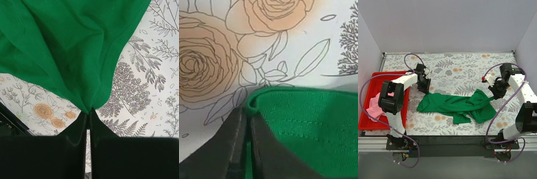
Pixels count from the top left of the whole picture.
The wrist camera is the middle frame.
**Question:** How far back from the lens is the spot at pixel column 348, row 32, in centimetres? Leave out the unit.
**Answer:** 13.9

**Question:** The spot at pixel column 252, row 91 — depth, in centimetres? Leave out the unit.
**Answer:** 14.5

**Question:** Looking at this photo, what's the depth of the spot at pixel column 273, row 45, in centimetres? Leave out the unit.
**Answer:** 13.5

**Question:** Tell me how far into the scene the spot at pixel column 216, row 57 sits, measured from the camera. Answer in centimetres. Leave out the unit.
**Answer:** 13.2

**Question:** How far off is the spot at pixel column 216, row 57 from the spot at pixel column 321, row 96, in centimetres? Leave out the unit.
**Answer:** 4.9

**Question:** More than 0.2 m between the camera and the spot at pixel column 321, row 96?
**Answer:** Nope.

